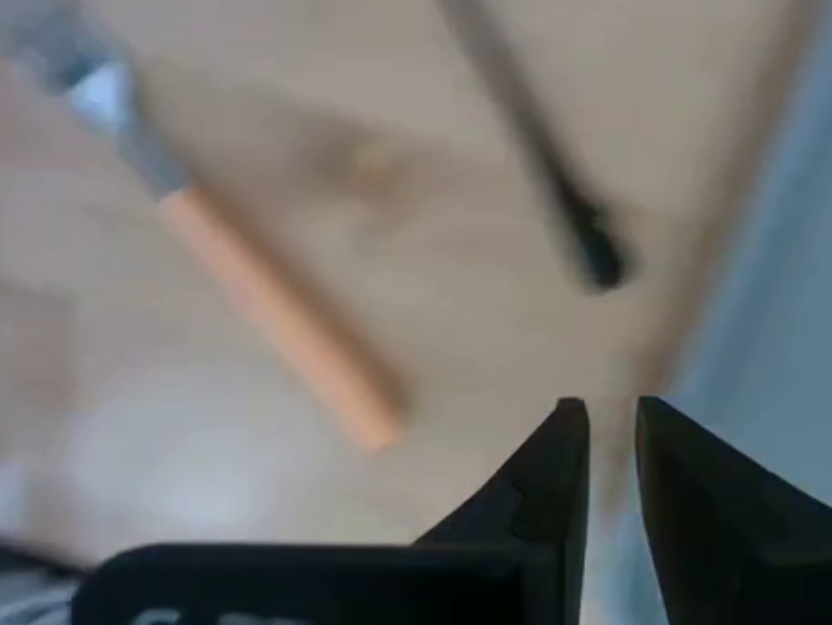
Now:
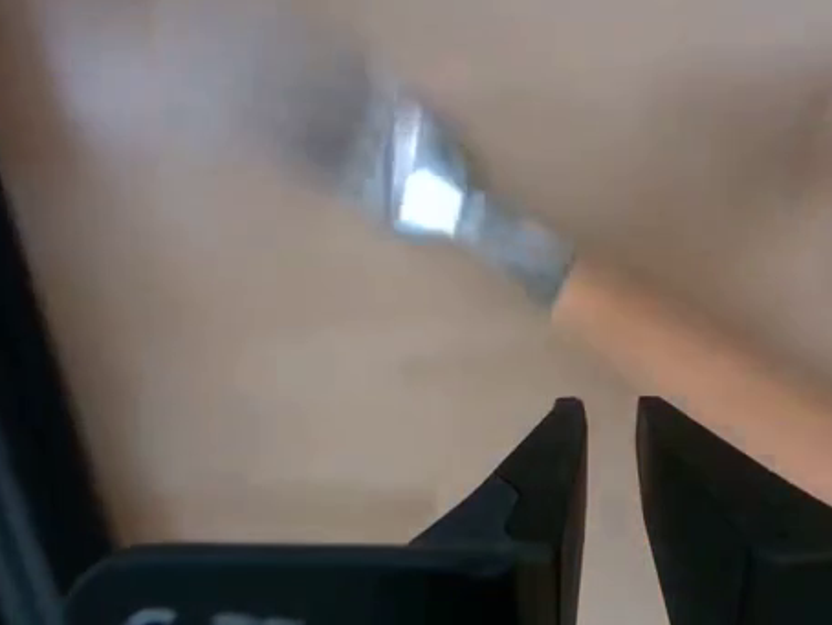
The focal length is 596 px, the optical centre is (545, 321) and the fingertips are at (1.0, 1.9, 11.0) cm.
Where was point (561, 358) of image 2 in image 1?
[163, 236]
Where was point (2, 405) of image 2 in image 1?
out of view
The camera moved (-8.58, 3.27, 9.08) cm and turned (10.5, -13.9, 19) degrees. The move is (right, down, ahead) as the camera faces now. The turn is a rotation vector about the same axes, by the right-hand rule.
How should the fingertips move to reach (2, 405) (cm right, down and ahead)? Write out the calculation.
Same point in image 1: out of view, so can't triangulate
Estimated depth ≈ 16.3 cm
Right of the camera ≈ -15.1 cm
Down from the camera ≈ 2.3 cm
Offset = (right, down, depth) - fingertips = (-15.1, 2.3, 16.3) - (1.0, 1.9, 11.0) = (-16.1, 0.4, 5.3) cm
Is that point where the fingertips would close? no
